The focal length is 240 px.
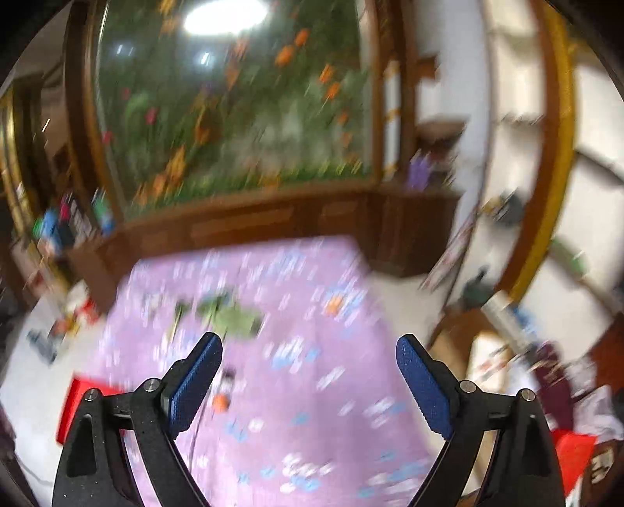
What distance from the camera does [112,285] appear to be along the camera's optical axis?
1.38 m

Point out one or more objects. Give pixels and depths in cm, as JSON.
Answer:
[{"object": "purple patterned tabletop", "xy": [312, 410], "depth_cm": 41.8}]

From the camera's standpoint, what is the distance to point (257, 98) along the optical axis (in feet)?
3.54

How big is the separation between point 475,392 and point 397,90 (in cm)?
168.5

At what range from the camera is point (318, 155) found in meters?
1.37

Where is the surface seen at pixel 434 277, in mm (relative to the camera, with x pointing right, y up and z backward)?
(891, -56, -1530)

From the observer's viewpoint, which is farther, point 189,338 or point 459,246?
point 459,246

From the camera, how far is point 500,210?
87.7 centimetres

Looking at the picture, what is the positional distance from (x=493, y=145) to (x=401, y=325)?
3.905ft

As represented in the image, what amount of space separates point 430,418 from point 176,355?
618 mm

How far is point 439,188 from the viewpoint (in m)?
1.36

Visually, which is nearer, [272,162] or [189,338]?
[189,338]

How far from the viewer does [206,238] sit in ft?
4.79

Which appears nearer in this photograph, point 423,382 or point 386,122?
point 423,382

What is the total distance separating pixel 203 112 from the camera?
1048mm

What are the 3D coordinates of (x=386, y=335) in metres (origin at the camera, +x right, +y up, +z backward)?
(0.190, -0.162, -0.543)

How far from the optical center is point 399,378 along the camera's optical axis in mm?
452

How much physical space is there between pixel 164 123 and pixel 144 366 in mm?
1302
